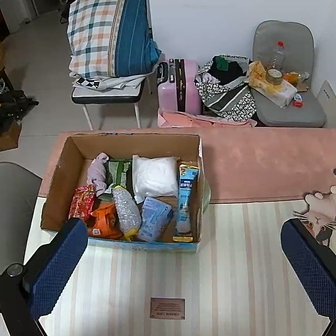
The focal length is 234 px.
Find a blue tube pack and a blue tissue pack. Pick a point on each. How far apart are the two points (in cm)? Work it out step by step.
Blue tube pack: at (185, 203), depth ≈ 49.9 cm
Blue tissue pack: at (153, 218), depth ≈ 48.0 cm
Difference in the image plane ≈ 7.4 cm
Depth difference = 49.9 - 48.0 = 1.9 cm
Total distance = sqrt(difference in the image plane^2 + depth difference^2) = sqrt(7.4^2 + 1.9^2) = 7.6 cm
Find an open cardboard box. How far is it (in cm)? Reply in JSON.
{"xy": [61, 161], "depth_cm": 50.7}
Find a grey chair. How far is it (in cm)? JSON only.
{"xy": [0, 199], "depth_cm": 48.3}
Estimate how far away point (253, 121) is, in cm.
116.5
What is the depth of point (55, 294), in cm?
7.2
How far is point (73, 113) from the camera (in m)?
1.75
